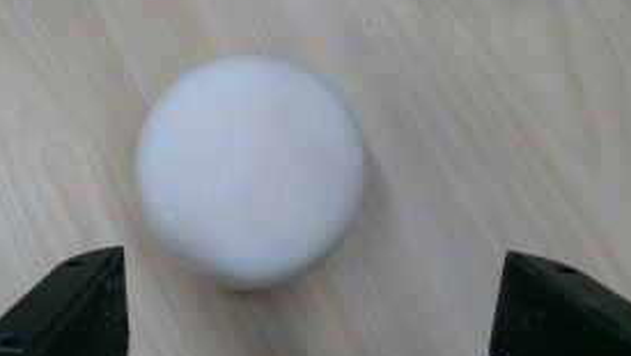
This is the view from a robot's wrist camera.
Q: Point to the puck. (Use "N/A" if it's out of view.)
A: [248, 184]
